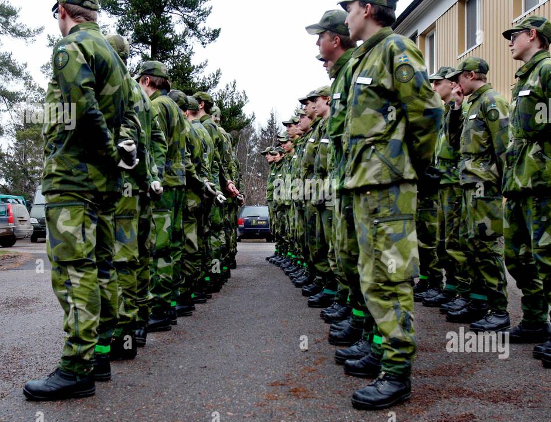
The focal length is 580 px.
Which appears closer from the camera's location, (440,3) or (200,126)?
(200,126)

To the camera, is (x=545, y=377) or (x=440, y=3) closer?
(x=545, y=377)

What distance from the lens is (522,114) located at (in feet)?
14.7

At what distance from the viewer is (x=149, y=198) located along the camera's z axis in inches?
192

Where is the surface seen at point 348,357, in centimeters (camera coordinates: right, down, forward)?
(53, 106, 412)

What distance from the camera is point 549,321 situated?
516 centimetres

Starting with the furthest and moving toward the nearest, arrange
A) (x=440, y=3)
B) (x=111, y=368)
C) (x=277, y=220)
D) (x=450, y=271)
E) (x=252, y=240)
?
(x=252, y=240) > (x=440, y=3) > (x=277, y=220) > (x=450, y=271) > (x=111, y=368)

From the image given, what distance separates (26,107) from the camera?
32224 millimetres

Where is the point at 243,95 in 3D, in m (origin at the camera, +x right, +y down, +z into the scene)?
(-1.48, -5.42, 27.29)

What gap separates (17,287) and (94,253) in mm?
6028

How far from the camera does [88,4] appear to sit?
3.80 metres

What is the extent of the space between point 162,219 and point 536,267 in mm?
3426

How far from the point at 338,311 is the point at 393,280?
277 cm

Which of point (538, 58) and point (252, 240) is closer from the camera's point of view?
point (538, 58)

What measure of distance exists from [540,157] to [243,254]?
44.0 feet

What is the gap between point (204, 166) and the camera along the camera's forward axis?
7.35 metres

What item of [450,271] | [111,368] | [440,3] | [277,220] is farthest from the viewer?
[440,3]

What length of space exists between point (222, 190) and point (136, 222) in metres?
4.59

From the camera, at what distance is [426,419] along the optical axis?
2936mm

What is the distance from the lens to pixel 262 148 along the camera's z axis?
63.7 m

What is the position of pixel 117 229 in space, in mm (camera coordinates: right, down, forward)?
(-1223, 147, 4535)

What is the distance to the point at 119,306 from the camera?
441 cm

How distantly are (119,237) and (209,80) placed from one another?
22.8 metres
